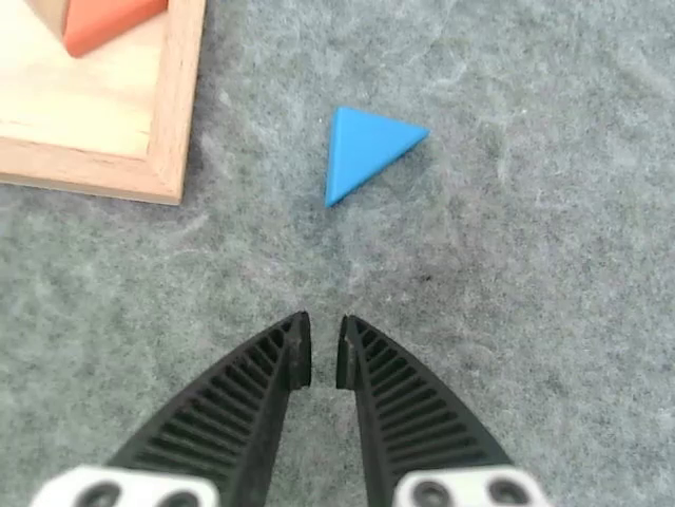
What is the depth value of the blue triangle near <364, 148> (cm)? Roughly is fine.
17 cm

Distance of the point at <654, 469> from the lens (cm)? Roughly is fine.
19 cm

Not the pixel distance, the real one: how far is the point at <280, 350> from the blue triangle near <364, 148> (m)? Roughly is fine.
0.08 m

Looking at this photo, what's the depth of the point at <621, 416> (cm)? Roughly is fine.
19 cm

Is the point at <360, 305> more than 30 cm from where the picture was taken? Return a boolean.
false

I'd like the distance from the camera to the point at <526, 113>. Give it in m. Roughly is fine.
0.20 m

